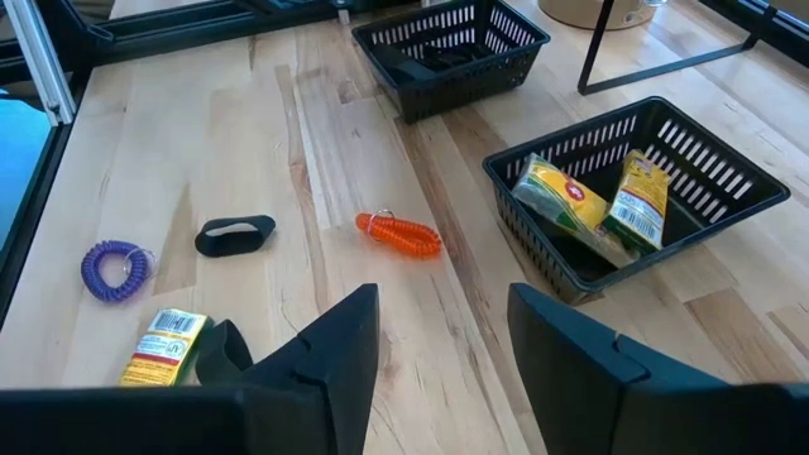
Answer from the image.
Prompt: Does the purple coil @ (x=121, y=248) have to shift right or left so it's in the horizontal middle of the photo?
Response: Right

Prompt: From the yellow packet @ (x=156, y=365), is the gripper toward the left or right edge of the image?
Response: Right

Prompt: In the image, to move the yellow packet to the purple coil @ (x=121, y=248), is the direction down or up?
Response: Up

